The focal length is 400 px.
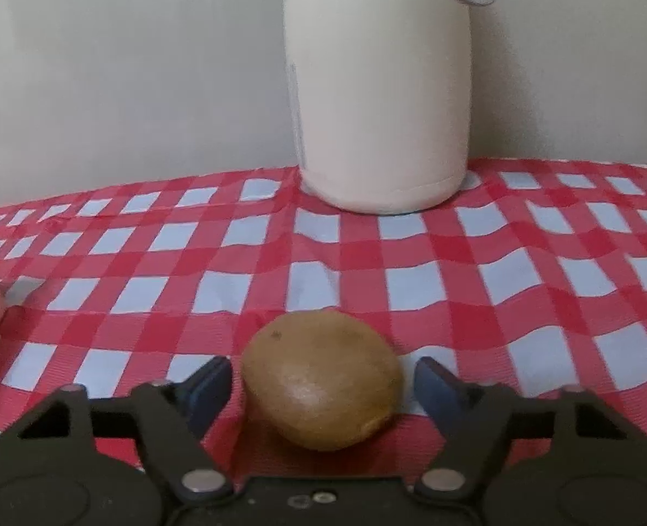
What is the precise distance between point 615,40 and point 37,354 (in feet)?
1.764

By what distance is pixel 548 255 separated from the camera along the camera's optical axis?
0.210 m

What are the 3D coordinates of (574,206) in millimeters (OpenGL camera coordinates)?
(185, 43, -258)

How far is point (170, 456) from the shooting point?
0.062 metres

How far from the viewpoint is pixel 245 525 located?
0.155 ft

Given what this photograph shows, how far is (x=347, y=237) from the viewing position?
0.251m

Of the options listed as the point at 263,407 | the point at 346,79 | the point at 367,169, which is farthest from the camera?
the point at 367,169

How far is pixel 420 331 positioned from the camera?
18.3 cm

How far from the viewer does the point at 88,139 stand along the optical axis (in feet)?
1.245

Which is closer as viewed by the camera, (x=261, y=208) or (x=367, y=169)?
(x=367, y=169)

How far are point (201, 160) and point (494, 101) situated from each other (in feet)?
0.966

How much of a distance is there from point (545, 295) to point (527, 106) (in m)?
0.243

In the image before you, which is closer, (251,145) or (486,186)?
(486,186)

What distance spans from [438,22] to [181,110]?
26.4cm

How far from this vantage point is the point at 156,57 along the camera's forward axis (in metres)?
0.330

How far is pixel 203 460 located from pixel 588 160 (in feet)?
1.458

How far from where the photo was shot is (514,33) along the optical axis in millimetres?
296

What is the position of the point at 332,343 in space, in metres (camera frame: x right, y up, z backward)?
(0.003, -0.027, -0.133)

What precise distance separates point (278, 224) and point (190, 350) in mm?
111

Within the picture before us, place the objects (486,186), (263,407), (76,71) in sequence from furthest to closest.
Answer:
(76,71), (486,186), (263,407)

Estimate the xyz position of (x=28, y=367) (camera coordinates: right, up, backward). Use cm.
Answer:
(-16.7, -5.9, -18.0)

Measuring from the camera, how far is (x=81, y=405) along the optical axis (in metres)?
0.074

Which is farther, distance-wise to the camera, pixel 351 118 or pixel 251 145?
pixel 251 145
